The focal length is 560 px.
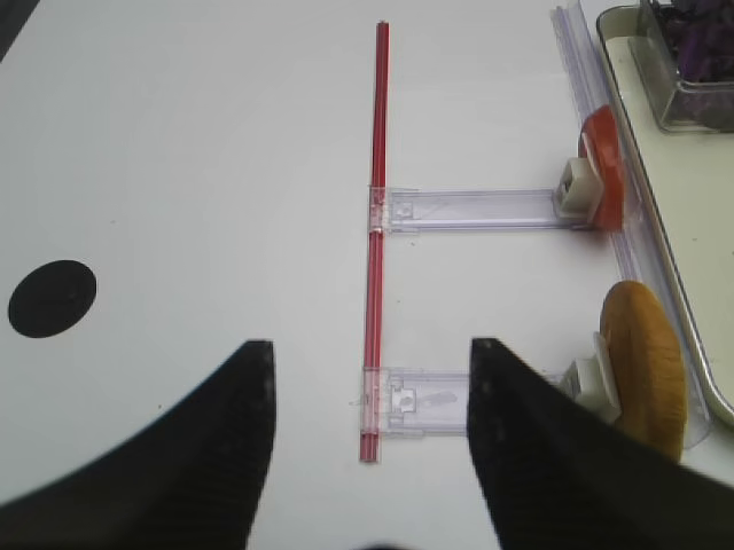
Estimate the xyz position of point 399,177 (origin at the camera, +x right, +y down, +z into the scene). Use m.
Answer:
(0.024, -0.055, 0.429)

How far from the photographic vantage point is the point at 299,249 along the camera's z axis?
1.307 feet

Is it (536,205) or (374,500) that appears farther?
(536,205)

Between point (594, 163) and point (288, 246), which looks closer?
point (594, 163)

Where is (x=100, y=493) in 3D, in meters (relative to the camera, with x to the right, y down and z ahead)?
(-0.030, 0.028, 0.064)

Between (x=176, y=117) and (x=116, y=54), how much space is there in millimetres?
118

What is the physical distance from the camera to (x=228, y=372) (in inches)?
3.90

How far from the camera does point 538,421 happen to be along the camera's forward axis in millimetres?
82

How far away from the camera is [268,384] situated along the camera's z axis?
0.113m

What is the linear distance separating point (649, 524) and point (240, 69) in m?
0.518

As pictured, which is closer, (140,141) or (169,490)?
(169,490)

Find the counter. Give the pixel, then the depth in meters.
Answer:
[194, 173], 0.447 meters

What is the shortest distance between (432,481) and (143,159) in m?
0.332

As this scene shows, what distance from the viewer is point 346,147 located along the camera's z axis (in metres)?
0.450

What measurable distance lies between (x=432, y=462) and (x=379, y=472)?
30 millimetres

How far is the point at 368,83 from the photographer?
0.490m

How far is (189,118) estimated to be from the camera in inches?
19.01

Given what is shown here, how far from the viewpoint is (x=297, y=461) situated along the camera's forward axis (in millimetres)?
318
